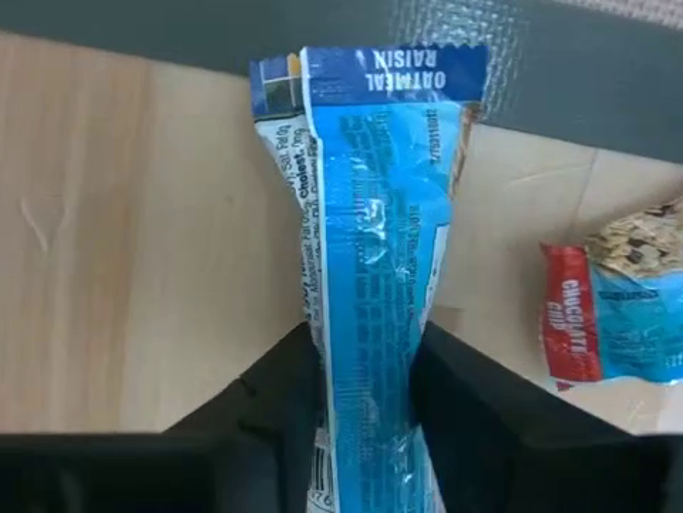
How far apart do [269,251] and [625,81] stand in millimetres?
86

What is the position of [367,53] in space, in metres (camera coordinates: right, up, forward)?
(0.004, 0.035, 0.079)

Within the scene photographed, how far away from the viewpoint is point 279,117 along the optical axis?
0.270 feet

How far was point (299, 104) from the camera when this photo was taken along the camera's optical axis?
0.081 m

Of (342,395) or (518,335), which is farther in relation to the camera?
(518,335)

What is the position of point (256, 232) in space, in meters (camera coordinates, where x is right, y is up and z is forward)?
(-0.019, 0.005, 0.102)

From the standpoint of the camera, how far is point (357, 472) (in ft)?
0.306

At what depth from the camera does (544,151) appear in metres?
0.105

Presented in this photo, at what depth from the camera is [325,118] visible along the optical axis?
3.17 inches

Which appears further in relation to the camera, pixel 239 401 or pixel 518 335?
pixel 518 335

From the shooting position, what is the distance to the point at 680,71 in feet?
0.340

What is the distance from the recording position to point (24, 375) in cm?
10.4

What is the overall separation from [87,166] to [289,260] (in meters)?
0.047

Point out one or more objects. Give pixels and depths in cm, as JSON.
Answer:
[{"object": "blue bar", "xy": [369, 201], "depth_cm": 8.4}]

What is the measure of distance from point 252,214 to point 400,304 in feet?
0.124

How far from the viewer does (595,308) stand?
0.104 metres

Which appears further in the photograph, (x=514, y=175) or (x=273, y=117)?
(x=514, y=175)

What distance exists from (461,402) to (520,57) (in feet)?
0.236
